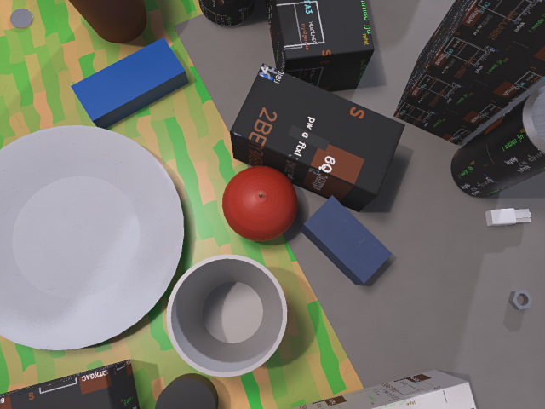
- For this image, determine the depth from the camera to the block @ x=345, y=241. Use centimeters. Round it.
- 40 cm.
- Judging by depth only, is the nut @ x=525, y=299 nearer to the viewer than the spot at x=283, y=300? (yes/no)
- No.
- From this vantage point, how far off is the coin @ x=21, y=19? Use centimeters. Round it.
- 47 cm.
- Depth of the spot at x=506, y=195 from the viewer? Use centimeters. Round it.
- 45 cm.
